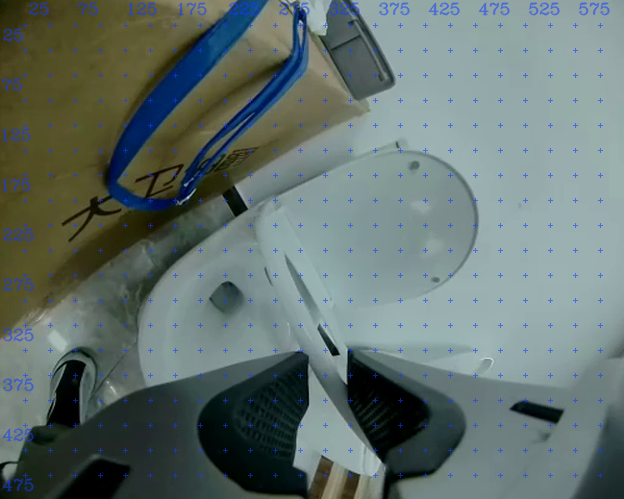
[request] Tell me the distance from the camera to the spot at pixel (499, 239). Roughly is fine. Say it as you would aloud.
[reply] Forty-eight centimetres.
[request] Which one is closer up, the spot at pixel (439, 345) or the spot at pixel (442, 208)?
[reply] The spot at pixel (442, 208).
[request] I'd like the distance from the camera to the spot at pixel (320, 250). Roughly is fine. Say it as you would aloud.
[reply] Forty-six centimetres.
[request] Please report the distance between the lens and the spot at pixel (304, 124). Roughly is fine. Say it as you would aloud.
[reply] Thirty-six centimetres.
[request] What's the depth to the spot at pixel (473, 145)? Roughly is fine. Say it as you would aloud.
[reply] Forty centimetres.
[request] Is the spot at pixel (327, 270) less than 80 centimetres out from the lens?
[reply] Yes.
